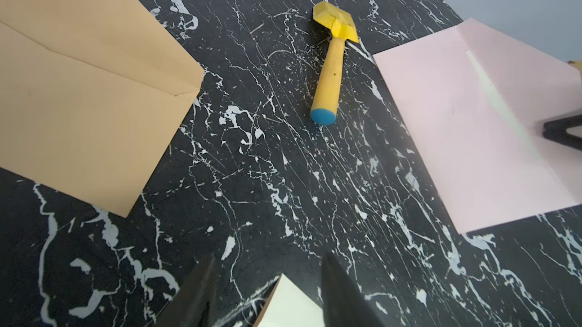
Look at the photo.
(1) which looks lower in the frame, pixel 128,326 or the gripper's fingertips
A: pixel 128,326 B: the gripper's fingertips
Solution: A
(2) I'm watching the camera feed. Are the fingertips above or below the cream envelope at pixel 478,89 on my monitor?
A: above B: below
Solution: B
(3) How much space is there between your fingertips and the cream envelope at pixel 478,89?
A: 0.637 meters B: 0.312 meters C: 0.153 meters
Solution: B
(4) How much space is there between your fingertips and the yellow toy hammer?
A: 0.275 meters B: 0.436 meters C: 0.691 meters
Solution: A
